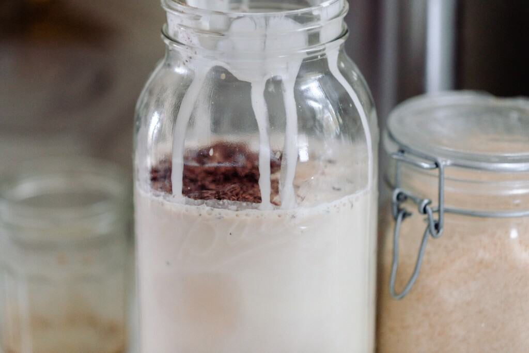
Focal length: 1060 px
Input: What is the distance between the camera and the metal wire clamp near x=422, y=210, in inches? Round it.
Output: Around 18 inches.
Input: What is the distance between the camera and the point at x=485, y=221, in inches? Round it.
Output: Around 18 inches.
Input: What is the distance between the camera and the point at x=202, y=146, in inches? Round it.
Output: Around 17 inches.
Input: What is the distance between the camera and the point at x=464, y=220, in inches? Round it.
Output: Around 18 inches.
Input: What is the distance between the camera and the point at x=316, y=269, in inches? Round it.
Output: Around 17 inches.
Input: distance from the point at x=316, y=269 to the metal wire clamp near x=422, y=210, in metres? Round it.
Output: 0.06 metres
